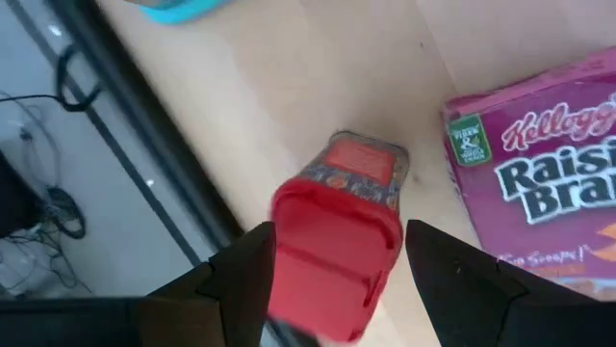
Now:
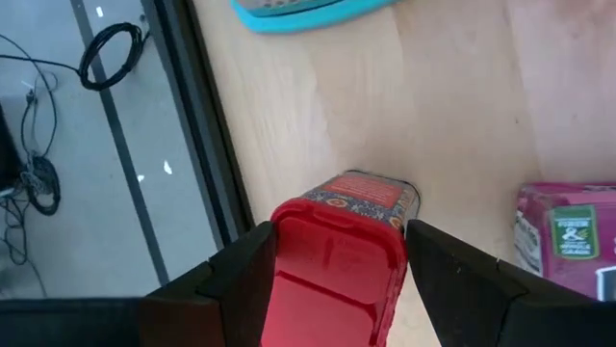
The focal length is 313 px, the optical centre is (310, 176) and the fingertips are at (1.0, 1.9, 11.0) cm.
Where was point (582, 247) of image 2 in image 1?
[478, 152]
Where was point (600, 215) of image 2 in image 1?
[485, 120]
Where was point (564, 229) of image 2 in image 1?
[461, 140]
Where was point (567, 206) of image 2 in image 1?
[458, 119]
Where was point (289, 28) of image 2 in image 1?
[191, 14]
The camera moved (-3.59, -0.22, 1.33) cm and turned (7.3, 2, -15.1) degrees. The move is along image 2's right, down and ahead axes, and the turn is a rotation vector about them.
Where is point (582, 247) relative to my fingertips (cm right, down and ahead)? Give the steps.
Same point in image 1: (478, 152)
Lens distortion: small
With the camera's turn undone = (478, 152) rotated by (-7.3, -2, 15.1) degrees = (461, 234)
Shift in x = 461 − 582 = -121 px
Pixels from centre = 461 − 310 = 151 px
Depth = (focal length × move right − pixels from centre × move ahead) / shift = (313 × (-3.59) − 151 × 1.33) / (-121) = (-1123.67 − 200.83) / (-121) = -1324.5 / (-121) = 10.9 cm
Right of the camera = (x − centre x) × depth / focal length = (582 − 310) × 10.9 / 313 = 9.5 cm
Down from the camera = (y − centre y) × depth / focal length = (247 − 176) × 10.9 / 313 = 2.5 cm
Offset = (right, down, depth) − fingertips = (9.5, 2.5, 10.9) − (1.0, 1.9, 11.0) = (8.5, 0.6, -0.1) cm
Would closing now pinch that exact spot? no
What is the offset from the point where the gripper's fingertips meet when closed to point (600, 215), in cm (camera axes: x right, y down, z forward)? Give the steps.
Same point in image 1: (485, 120)
Lens distortion: small
With the camera's turn undone = (485, 120) rotated by (-7.3, -2, 15.1) degrees = (473, 205)
Shift in x = 473 − 600 = -127 px
Pixels from centre = 473 − 310 = 163 px
Depth = (focal length × move right − pixels from centre × move ahead) / shift = (313 × (-3.59) − 163 × 1.33) / (-127) = (-1123.67 − 216.79) / (-127) = -1340.46 / (-127) = 10.6 cm
Right of the camera ≈ 10.0 cm
Down from the camera ≈ 1.3 cm
Offset = (right, down, depth) − fingertips = (10.0, 1.3, 10.6) − (1.0, 1.9, 11.0) = (9.0, -0.6, -0.4) cm
Would closing now pinch that exact spot? no
